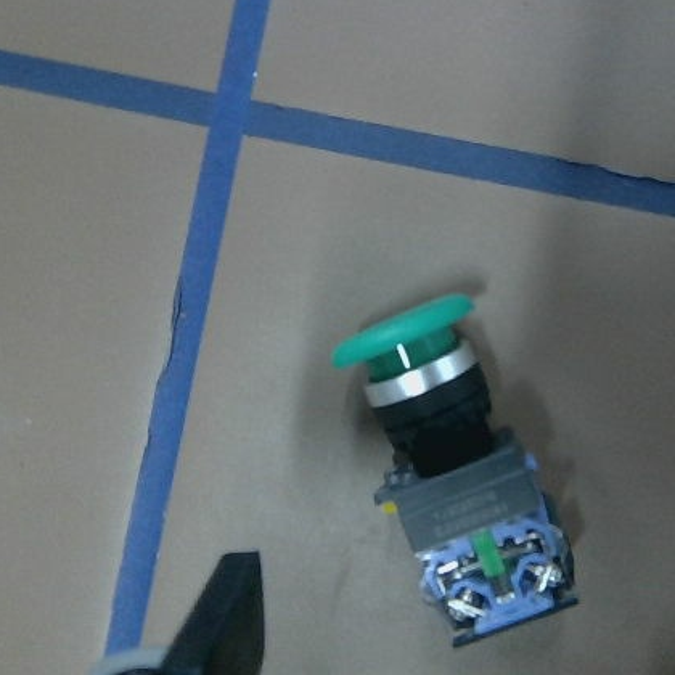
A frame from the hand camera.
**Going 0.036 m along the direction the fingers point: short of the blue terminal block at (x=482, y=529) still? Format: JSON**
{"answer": false}

